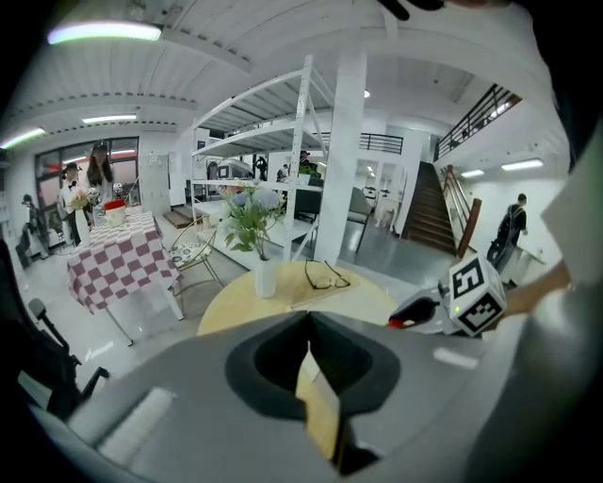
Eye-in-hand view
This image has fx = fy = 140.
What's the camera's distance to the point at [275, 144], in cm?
131.7cm

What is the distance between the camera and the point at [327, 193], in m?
1.254m

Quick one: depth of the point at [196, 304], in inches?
41.5in

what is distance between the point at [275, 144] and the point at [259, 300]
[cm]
151.7cm

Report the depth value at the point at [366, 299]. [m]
0.440m

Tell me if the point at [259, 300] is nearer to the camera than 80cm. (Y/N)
Y

